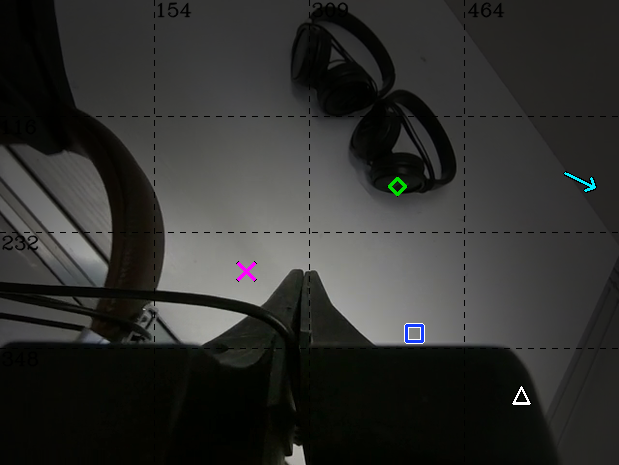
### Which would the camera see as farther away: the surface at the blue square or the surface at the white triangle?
The surface at the blue square

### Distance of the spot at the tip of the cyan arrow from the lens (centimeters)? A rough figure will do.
70 cm

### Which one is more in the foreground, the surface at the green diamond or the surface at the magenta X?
The surface at the magenta X

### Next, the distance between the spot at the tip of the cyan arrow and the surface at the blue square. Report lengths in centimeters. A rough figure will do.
49 cm

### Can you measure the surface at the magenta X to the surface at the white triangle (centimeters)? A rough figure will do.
40 cm

